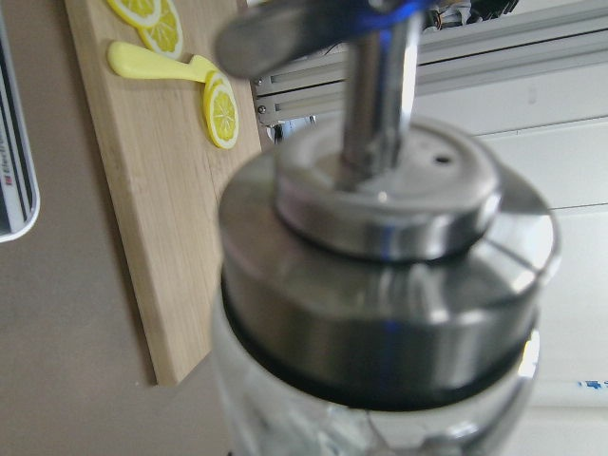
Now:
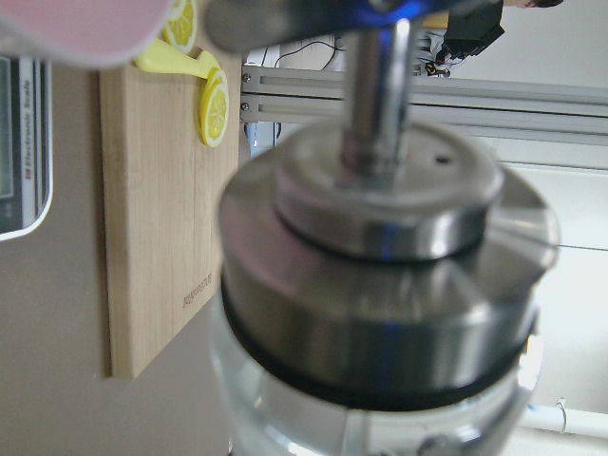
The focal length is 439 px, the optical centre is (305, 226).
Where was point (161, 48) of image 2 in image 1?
[143, 55]
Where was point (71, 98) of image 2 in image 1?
[58, 113]
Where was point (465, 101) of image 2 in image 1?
[485, 45]
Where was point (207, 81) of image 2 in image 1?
[205, 84]
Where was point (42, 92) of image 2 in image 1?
[10, 103]
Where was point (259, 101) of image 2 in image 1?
[275, 100]
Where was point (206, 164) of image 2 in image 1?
[224, 167]
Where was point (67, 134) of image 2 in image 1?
[60, 148]
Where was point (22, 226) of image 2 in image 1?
[11, 230]
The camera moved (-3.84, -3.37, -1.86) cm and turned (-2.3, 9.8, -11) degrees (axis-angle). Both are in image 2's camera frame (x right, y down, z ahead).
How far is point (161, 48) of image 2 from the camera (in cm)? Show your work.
In image 1: (143, 55)
Lens distortion: small
Corrected for the turn = (143, 55) rotated by (2.3, -9.8, 11) degrees = (90, -18)
Disparity in x = 90 - 161 = -71 px
Pixels from centre = 90 - 305 = -215 px
Depth = (focal length × move right - pixels from centre × move ahead) / disparity = (439 × (-3.84) - (-215) × (-1.86)) / (-71) = (-1685.76 - 399.9) / (-71) = -2085.66 / (-71) = 29.4 cm
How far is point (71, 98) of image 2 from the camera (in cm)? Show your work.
In image 1: (58, 113)
Lens distortion: small
Corrected for the turn = (58, 113) rotated by (2.3, -9.8, 11) degrees = (-24, 20)
Disparity in x = -24 - 71 = -95 px
Pixels from centre = -24 - 305 = -329 px
Depth = (focal length × move right - pixels from centre × move ahead) / disparity = (439 × (-3.84) - (-329) × (-1.86)) / (-95) = (-1685.76 - 611.94) / (-95) = -2297.7 / (-95) = 24.2 cm
